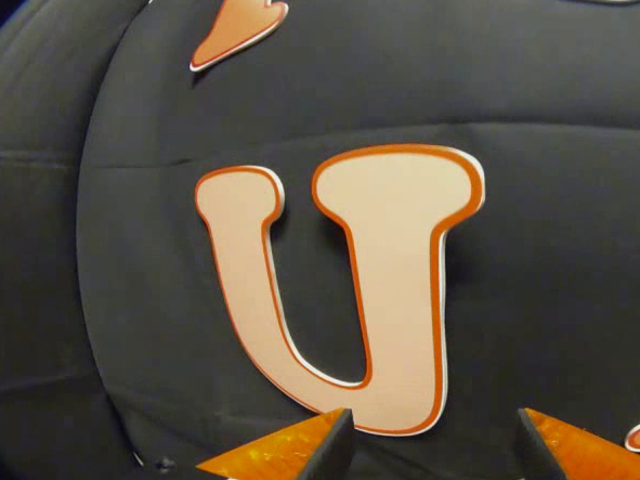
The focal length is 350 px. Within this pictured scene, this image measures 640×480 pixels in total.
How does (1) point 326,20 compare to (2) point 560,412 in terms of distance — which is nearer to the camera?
(2) point 560,412

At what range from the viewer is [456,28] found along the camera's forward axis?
0.785 feet

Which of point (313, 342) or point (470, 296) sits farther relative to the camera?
point (313, 342)

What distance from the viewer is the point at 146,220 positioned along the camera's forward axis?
0.535 m

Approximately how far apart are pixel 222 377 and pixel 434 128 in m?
0.473

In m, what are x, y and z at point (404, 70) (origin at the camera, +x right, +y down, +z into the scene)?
(0.063, -0.173, 0.272)

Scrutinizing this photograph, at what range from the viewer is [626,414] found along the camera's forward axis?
0.193 metres

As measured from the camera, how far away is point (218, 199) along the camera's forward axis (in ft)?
1.369

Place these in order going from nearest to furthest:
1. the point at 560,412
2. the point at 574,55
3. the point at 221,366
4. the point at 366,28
the point at 574,55 < the point at 560,412 < the point at 366,28 < the point at 221,366

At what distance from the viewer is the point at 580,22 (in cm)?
17.6

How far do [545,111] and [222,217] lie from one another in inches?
14.35

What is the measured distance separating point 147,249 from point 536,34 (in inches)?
24.05

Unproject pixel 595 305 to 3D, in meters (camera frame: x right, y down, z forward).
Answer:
(0.216, 0.061, 0.208)

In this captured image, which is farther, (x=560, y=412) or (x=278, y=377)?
(x=278, y=377)

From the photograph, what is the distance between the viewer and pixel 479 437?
282mm

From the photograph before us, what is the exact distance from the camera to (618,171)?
18.3 centimetres

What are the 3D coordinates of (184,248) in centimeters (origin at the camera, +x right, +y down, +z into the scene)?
(-20.8, 1.2, 49.7)

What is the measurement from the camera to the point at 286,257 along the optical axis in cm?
37.9

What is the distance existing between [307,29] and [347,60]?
85 mm

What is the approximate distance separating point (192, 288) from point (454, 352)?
385 mm

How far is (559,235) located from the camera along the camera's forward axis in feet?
0.721

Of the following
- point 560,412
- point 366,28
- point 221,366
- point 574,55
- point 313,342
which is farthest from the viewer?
point 221,366

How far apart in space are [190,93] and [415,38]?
1.093 feet
